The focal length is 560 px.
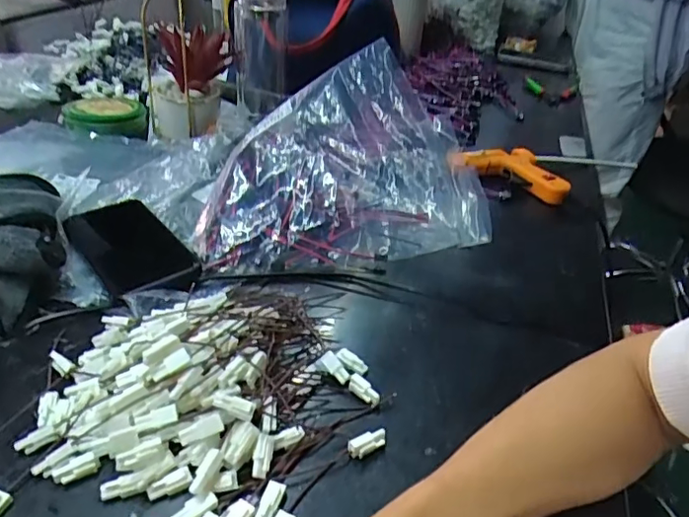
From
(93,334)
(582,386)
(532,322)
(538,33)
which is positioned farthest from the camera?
(538,33)

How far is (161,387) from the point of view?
346mm

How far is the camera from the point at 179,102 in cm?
70.2

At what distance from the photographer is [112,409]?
0.35 metres

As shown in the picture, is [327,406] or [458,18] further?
[458,18]

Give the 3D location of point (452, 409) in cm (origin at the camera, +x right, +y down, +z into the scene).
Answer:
(7.6, 10.6, 39.1)

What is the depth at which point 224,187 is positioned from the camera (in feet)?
1.75

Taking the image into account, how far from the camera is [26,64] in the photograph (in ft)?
2.76

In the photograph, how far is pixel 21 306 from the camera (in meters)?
0.43

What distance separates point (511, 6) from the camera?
4.165 ft

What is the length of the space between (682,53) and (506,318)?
117.1 cm

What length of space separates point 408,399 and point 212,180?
0.35m

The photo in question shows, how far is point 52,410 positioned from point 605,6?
1410 millimetres

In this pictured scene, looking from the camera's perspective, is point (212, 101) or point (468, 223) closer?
point (468, 223)

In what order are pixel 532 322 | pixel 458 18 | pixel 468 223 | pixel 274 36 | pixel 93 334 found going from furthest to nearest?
1. pixel 458 18
2. pixel 274 36
3. pixel 468 223
4. pixel 532 322
5. pixel 93 334

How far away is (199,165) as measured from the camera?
2.083ft

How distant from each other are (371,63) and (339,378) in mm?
297

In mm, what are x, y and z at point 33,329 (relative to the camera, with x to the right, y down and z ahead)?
(-240, 54, 431)

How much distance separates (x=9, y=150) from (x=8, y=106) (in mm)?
180

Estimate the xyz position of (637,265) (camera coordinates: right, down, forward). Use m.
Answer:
(0.918, 0.023, 1.753)

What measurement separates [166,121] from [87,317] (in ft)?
1.14

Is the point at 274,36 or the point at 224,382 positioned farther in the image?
the point at 274,36

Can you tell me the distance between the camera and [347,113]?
1.748 ft
